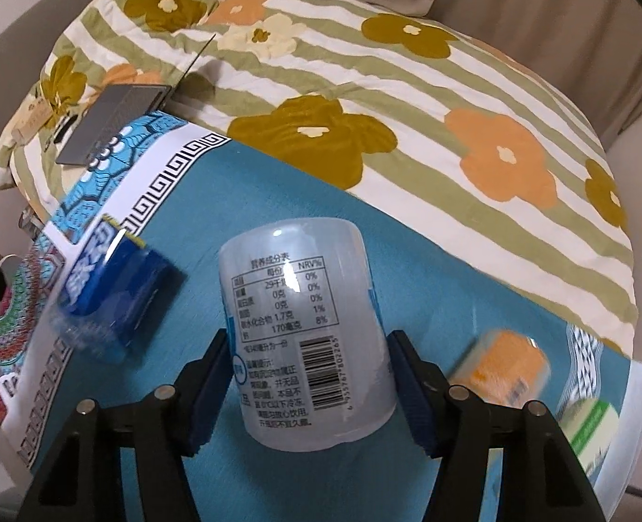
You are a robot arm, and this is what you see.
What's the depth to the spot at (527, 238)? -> 41.1 centimetres from the camera.
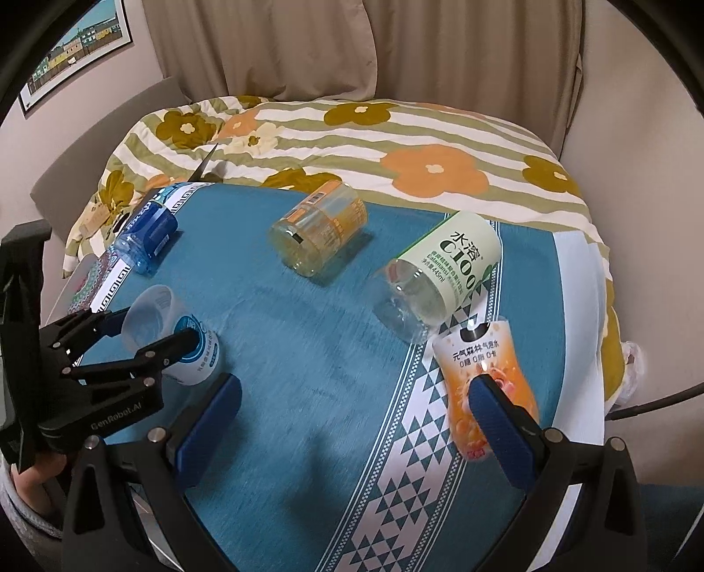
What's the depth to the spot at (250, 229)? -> 29.9 centimetres from the camera.
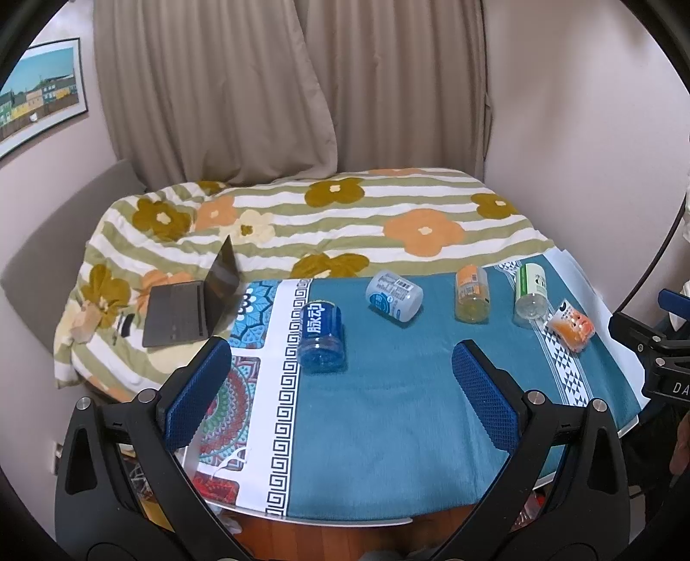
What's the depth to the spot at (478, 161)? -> 127.7 centimetres from the camera.
